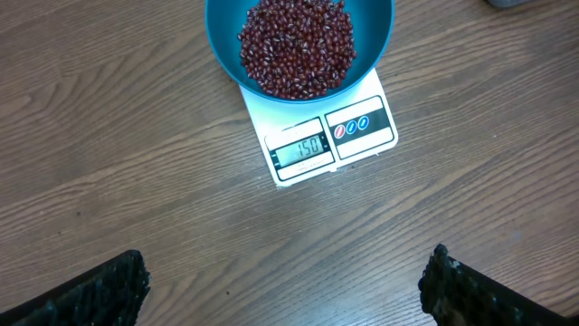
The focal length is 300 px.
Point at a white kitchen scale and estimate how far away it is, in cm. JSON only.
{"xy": [320, 135], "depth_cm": 33.7}
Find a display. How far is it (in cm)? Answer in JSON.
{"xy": [306, 148], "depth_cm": 33.8}
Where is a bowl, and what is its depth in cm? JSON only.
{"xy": [222, 13], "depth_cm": 28.5}
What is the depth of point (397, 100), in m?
0.356
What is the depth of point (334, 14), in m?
0.312
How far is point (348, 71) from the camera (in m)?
0.311
